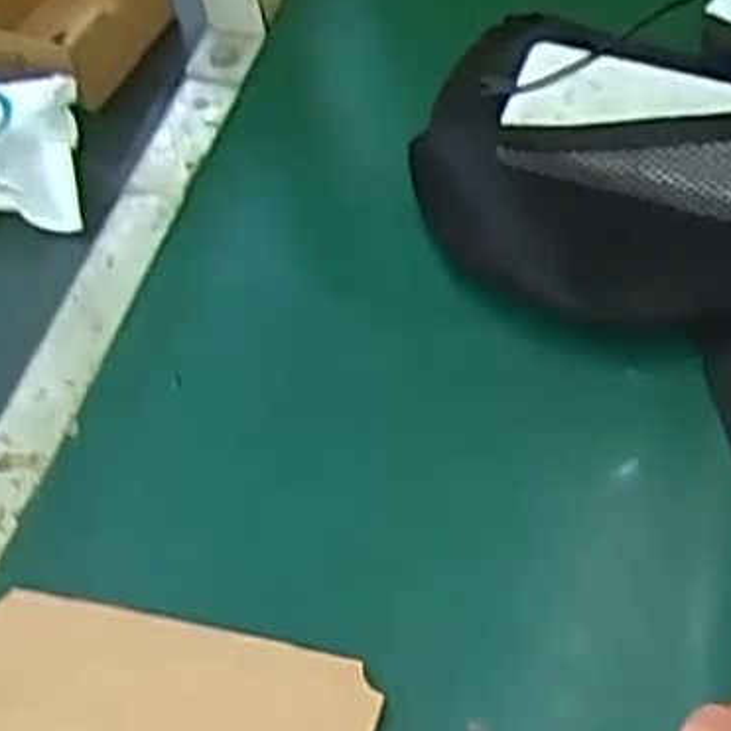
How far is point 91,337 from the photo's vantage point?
26.87 inches

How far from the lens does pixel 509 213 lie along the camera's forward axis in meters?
0.65

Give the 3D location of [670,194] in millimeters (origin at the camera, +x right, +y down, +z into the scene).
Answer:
(161, -89, 646)

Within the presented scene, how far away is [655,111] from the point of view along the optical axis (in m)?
0.64

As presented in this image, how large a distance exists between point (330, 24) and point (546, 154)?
0.24 meters

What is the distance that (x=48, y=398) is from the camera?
66.1 centimetres

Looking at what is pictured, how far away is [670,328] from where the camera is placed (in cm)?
59.7

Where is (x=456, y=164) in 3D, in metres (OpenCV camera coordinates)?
(0.048, -0.104, 0.656)

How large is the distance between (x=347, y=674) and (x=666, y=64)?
1.225ft

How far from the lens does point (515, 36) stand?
2.342 ft

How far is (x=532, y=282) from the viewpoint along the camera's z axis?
2.100 ft

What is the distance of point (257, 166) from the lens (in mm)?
799

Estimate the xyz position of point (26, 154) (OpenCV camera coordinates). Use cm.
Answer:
(-19.0, -11.7, 72.5)

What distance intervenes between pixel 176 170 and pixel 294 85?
0.438 feet

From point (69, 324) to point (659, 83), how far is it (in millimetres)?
341

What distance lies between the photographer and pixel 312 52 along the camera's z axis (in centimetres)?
83.4
